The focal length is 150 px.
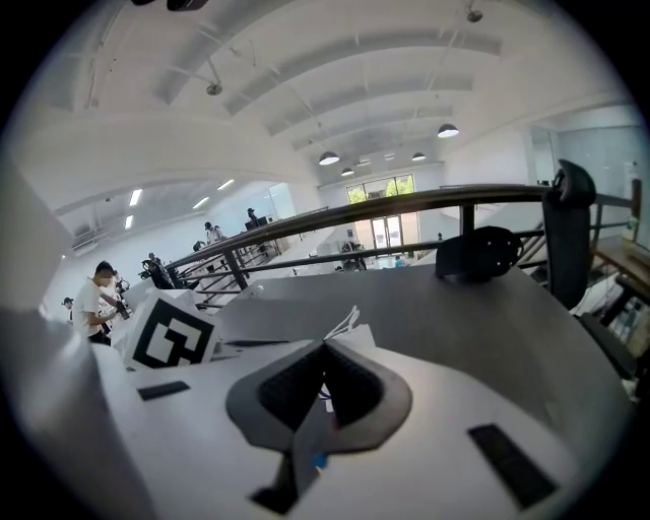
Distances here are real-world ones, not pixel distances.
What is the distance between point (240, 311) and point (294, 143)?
5899 mm

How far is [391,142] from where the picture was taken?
4.649 meters

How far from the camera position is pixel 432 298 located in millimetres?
375

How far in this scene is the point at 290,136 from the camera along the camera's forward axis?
4.026m

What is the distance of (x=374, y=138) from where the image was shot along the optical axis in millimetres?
4621

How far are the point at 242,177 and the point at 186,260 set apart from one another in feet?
8.480

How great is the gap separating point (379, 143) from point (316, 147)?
238.0 cm

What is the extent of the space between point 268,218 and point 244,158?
73.08 inches

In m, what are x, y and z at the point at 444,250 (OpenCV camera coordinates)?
(0.411, -0.046, 0.457)

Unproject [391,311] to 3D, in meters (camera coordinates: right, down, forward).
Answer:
(0.173, 0.126, 0.379)

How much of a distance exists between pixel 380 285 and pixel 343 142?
21.000ft

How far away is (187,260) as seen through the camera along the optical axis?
3.995 ft

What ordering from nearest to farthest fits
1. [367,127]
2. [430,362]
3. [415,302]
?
[430,362] < [415,302] < [367,127]

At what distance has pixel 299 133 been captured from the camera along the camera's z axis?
3944mm

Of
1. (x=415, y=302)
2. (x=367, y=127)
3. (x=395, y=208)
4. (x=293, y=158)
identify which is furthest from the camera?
(x=293, y=158)

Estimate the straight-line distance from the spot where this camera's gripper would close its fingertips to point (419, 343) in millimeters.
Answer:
278

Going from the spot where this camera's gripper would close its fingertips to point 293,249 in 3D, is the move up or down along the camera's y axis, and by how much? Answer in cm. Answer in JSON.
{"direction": "up", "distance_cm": 48.3}

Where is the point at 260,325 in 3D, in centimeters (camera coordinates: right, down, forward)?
(-20.9, 19.8, 44.9)

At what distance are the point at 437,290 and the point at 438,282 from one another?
0.046m

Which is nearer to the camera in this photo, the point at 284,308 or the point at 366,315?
the point at 366,315

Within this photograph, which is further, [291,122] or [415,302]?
[291,122]

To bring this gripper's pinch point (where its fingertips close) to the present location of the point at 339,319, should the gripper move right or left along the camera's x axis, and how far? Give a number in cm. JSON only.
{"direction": "right", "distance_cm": 4.4}

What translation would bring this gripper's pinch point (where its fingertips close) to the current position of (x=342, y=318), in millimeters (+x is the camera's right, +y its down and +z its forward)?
(52, 96, 296)

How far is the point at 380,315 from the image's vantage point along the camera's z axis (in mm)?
377

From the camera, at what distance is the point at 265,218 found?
4330mm

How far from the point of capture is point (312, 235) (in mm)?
5923

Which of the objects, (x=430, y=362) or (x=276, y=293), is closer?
(x=430, y=362)
